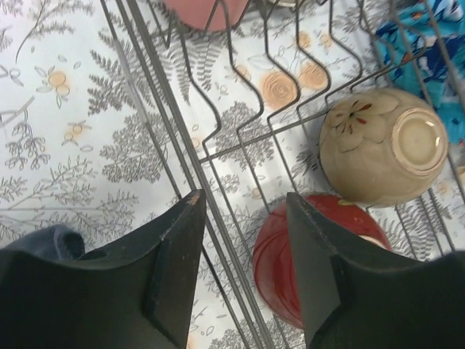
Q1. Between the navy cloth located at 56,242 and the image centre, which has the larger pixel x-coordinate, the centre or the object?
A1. The centre.

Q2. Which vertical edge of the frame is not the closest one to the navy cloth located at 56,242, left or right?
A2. Right.

